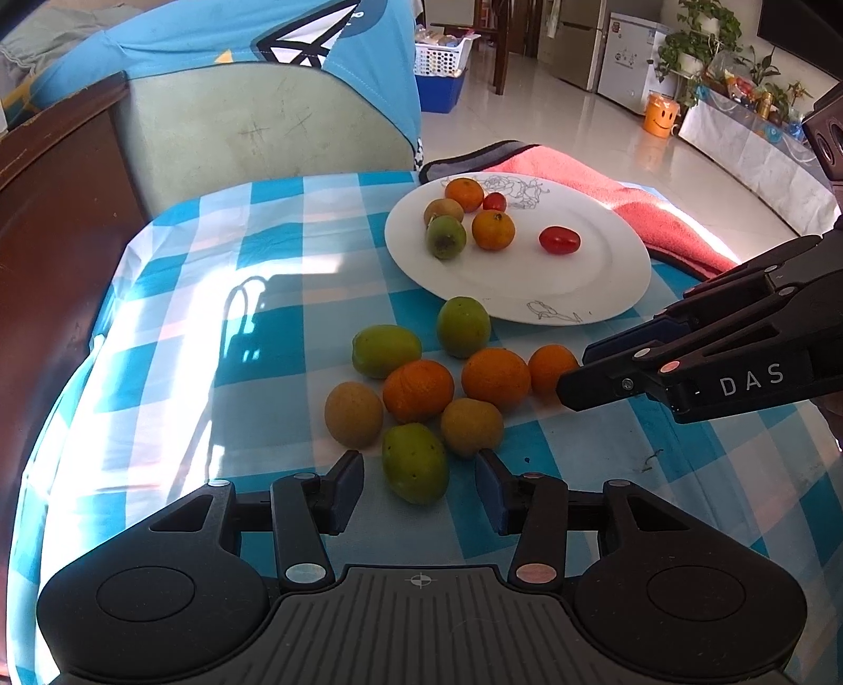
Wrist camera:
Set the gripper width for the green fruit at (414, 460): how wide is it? 2.6 centimeters
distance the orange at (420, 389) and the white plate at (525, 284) 12.2 centimeters
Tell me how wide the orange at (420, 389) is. 3.3 centimeters
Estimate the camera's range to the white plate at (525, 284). 25.2 centimeters
